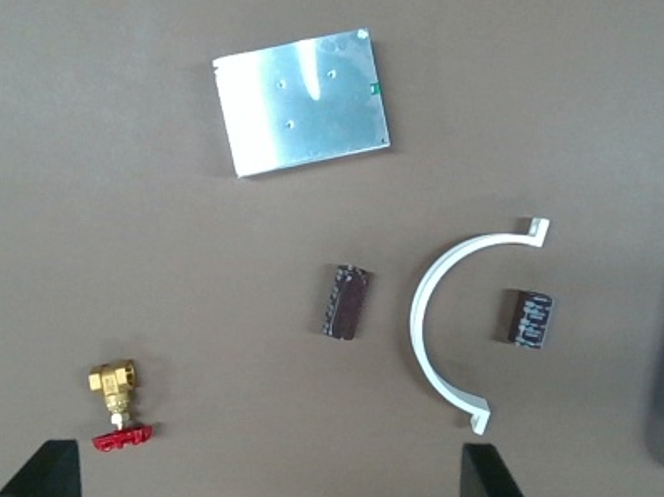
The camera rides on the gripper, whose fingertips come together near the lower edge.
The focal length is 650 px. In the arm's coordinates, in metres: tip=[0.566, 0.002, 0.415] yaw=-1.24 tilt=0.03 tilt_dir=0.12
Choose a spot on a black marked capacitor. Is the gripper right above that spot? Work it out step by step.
Black marked capacitor: pixel (529, 319)
Going straight down, the gripper lands at: (297, 275)
Offset right in the image ≈ 0.202 m
Offset up in the image ≈ -0.040 m
Image right, in the arm's axes = (cos(yaw), sin(yaw)) = (cos(-1.24), sin(-1.24)) = (0.325, -0.946)
Image up, in the arm's axes = (-sin(yaw), cos(yaw)) = (0.946, 0.325)
Move = offset right × image right + offset up × image up = 0.202 × (0.325, -0.946) + (-0.040) × (0.946, 0.325) = (0.028, -0.204) m
New position = tip + move = (0.566, 0.002) + (0.028, -0.204) = (0.594, -0.202) m
Distance to move = √(0.028² + (-0.204)²) = 0.206 m
Lined up (within 0.02 m)? 0.206 ≥ 0.02, so no
